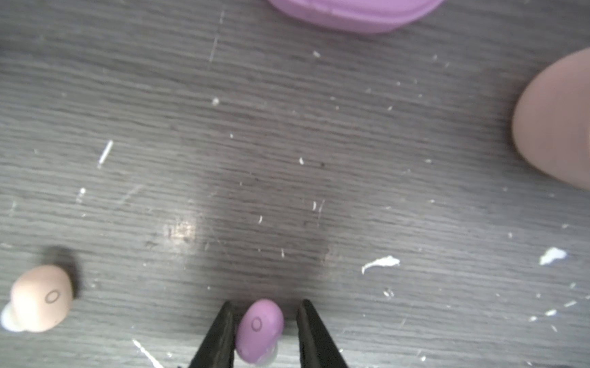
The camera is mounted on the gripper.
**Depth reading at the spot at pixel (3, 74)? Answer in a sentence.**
By my estimate, the spot at pixel (3, 74) is 63 millimetres from the camera.

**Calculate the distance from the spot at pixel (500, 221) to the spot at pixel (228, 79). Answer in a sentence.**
Between the spot at pixel (500, 221) and the spot at pixel (228, 79), the distance is 119 millimetres.

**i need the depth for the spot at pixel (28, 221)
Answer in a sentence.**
The camera is separated from the spot at pixel (28, 221) by 74 millimetres.

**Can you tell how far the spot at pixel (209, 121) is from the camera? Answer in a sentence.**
Measured from the camera, the spot at pixel (209, 121) is 77 millimetres away.

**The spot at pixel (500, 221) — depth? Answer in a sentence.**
The depth of the spot at pixel (500, 221) is 104 millimetres.

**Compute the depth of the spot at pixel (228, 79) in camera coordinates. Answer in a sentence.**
The spot at pixel (228, 79) is at a depth of 75 millimetres.

